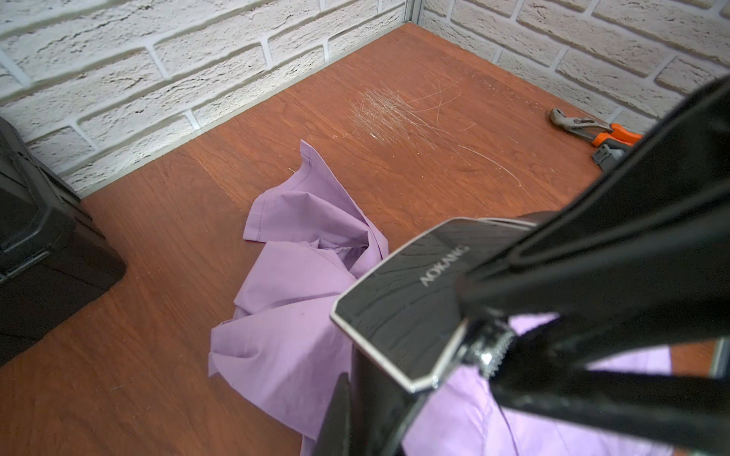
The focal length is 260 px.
Depth-wise, the surface at (355, 49) or the surface at (219, 197): which comes first? Answer: The surface at (219, 197)
please estimate depth for the surface at (483, 182)
I need it in cm. Answer: Around 40 cm
What's the distance from my viewpoint to the surface at (197, 204), in cm? Answer: Around 37 cm
